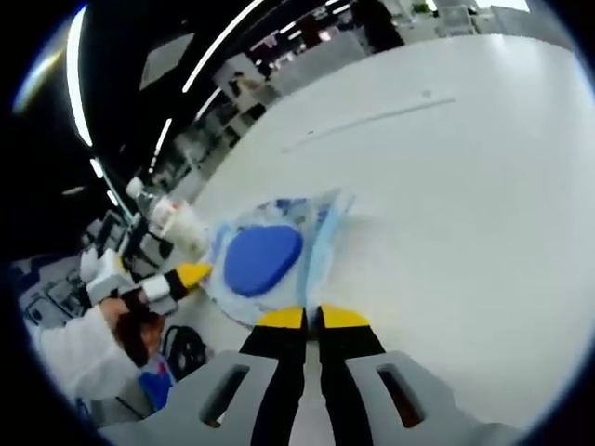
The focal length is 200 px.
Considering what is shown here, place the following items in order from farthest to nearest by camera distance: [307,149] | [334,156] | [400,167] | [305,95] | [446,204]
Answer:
[305,95]
[307,149]
[334,156]
[400,167]
[446,204]

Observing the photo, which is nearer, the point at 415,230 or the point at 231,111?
the point at 415,230

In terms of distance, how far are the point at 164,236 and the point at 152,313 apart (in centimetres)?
10.8

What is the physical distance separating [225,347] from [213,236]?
15.1cm

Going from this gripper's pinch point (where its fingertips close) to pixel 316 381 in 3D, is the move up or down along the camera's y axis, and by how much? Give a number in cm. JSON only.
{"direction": "down", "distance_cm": 4.6}

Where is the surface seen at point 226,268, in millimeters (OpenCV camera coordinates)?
(-91, 56, 201)

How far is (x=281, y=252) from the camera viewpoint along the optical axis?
0.163 m

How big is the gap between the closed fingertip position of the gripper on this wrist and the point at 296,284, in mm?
24

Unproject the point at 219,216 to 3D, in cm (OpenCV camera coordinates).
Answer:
(-16.6, -0.3, 34.5)

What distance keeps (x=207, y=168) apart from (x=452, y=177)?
451.2cm

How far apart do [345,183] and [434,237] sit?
10.2 centimetres

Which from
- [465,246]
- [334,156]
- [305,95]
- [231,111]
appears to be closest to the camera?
[465,246]

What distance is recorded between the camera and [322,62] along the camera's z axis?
2.373ft

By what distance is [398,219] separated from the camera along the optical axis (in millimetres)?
128

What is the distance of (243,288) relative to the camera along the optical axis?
6.39 inches

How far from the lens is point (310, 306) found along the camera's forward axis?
0.347 ft

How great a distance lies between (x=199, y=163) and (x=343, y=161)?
4511 mm

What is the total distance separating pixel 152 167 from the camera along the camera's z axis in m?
3.474

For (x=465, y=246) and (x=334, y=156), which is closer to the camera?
(x=465, y=246)

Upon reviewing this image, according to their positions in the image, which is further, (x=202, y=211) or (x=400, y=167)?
(x=202, y=211)

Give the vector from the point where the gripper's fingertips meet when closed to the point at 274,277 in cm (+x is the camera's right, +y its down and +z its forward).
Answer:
(-3.8, -0.7, 2.4)

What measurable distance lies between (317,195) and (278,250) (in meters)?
0.070

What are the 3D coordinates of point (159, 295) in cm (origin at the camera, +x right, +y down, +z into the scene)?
(-16.2, 8.5, 15.7)

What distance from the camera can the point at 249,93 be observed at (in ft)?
8.854

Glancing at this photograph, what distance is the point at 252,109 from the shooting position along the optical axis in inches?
118.72

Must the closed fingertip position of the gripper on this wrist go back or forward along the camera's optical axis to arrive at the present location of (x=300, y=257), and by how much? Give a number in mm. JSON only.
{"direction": "forward", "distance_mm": 27}

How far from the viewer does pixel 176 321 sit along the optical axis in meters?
0.233
